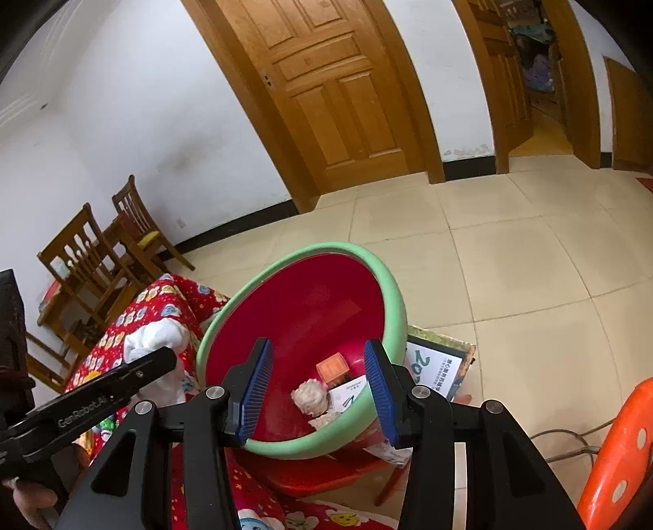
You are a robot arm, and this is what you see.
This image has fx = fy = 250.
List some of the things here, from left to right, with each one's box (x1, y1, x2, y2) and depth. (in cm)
- red patterned tablecloth: [67, 274, 229, 456], 39.8 cm
- wooden chair: [112, 174, 195, 271], 146.8 cm
- red plastic stool: [234, 449, 389, 498], 25.3 cm
- orange box: [316, 353, 351, 390], 41.0 cm

